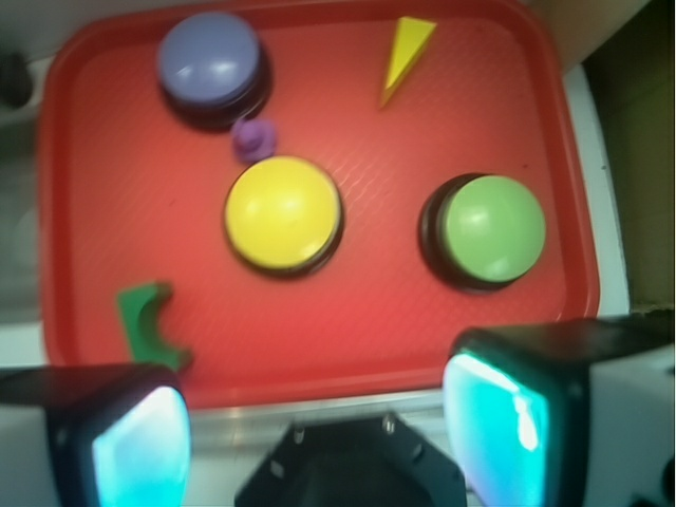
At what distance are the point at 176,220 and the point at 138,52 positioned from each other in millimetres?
151

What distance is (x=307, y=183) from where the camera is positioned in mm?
245

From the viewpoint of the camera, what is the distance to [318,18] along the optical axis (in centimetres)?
27.5

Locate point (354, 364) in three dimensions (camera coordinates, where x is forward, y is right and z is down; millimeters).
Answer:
(264, 25, 81)

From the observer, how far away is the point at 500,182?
0.24m

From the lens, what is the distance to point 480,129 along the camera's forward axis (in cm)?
27.3

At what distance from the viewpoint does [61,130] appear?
27.2 cm

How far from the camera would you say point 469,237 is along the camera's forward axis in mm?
238

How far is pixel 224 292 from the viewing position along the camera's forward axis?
267mm

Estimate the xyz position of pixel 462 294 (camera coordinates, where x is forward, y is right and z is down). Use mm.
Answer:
(268, 109, 28)

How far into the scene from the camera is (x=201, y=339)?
0.867ft

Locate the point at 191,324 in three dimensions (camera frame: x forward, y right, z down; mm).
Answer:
(265, -99, 51)

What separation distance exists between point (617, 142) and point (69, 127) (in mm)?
466

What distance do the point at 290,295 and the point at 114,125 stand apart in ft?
0.67

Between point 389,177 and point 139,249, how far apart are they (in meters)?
0.20

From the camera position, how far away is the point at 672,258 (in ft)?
0.79

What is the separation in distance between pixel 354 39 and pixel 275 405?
0.30 meters

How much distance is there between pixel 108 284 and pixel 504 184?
308mm
